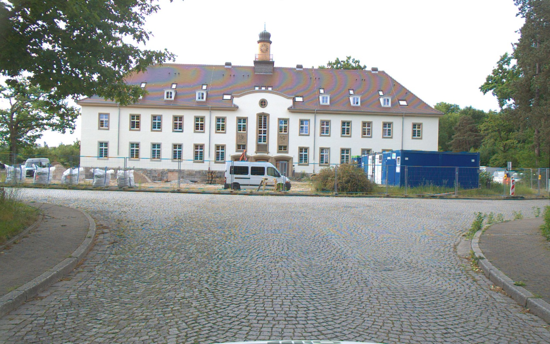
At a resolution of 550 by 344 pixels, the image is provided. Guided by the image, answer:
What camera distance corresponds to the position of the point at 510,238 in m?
11.0

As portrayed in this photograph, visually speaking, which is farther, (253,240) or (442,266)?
(253,240)

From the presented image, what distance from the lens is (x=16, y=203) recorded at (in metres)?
11.0

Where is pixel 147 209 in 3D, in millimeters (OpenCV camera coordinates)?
(-4829, 1399, 16982)

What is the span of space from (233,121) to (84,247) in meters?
56.9

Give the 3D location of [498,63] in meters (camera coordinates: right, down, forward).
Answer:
(33.45, -15.46, 70.83)

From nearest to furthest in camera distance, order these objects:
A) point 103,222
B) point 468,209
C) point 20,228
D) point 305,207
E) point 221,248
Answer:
point 221,248 < point 20,228 < point 103,222 < point 305,207 < point 468,209

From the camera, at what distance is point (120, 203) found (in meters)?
19.6

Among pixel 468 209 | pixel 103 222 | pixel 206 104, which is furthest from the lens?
pixel 206 104

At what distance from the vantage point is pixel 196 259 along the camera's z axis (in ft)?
25.9

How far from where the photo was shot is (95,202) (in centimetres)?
1996

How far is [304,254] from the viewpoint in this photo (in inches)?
333

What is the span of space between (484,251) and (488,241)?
58.0 inches

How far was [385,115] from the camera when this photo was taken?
216 feet

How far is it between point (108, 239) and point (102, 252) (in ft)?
5.17

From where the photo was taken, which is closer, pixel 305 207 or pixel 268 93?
pixel 305 207

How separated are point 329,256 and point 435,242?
137 inches

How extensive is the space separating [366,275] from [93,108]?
64.0m

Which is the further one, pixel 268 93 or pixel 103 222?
pixel 268 93

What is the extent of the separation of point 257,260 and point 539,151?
55.9 metres

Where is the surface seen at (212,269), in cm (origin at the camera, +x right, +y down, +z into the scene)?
(-103, 146, 712)

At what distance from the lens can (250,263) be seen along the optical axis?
23.9 feet

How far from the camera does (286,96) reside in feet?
214
